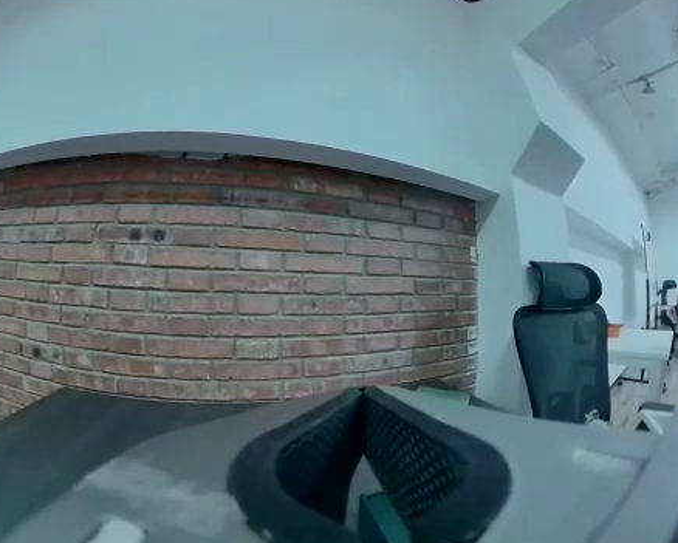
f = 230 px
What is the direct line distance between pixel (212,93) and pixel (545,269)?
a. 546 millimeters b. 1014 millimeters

b

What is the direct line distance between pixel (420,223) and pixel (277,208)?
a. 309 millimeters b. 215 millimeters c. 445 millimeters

c

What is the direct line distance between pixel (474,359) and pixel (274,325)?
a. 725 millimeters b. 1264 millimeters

a

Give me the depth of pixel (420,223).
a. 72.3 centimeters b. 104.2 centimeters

a

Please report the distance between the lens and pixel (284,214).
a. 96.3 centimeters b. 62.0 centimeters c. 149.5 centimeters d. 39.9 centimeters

b

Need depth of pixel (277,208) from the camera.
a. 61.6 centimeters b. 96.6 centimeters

a

